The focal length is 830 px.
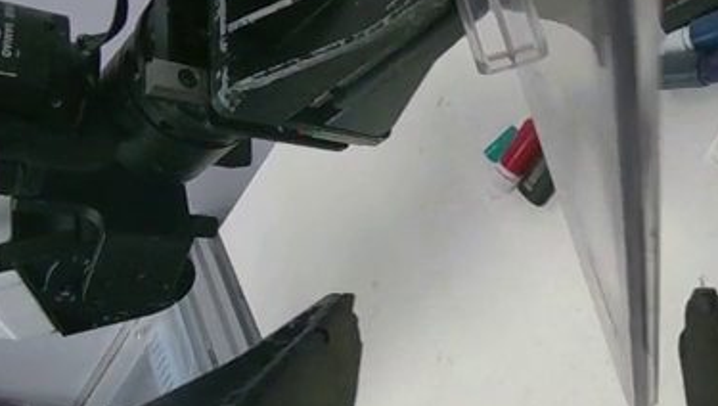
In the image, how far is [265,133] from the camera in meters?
0.267

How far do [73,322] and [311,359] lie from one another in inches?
11.51

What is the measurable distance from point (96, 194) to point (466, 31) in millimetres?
185

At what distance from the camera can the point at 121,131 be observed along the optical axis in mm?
330

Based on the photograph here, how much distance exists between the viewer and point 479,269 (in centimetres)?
54.3

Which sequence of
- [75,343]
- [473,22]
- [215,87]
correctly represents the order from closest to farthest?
1. [473,22]
2. [215,87]
3. [75,343]

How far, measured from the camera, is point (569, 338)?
0.470 meters

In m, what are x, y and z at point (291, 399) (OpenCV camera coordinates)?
(-0.008, 0.024, 0.103)

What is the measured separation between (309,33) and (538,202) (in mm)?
300

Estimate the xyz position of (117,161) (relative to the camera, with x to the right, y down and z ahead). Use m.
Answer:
(-0.090, -0.016, 0.342)

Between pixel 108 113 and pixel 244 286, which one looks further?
pixel 244 286

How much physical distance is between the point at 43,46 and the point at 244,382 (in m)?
0.245

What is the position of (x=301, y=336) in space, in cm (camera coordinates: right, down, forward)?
(-0.7, 1.9, 11.9)

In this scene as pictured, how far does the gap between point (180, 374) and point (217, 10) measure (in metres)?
0.601

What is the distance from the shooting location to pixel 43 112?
31.6 centimetres

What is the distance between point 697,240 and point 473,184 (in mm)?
183

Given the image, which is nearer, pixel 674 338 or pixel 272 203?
pixel 674 338

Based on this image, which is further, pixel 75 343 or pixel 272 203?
pixel 75 343

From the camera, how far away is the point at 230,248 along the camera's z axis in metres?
0.800

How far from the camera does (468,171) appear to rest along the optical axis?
577mm

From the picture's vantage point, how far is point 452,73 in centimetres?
61.9

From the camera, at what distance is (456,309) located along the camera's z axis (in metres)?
0.549

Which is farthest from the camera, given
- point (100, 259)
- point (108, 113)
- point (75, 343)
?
point (75, 343)
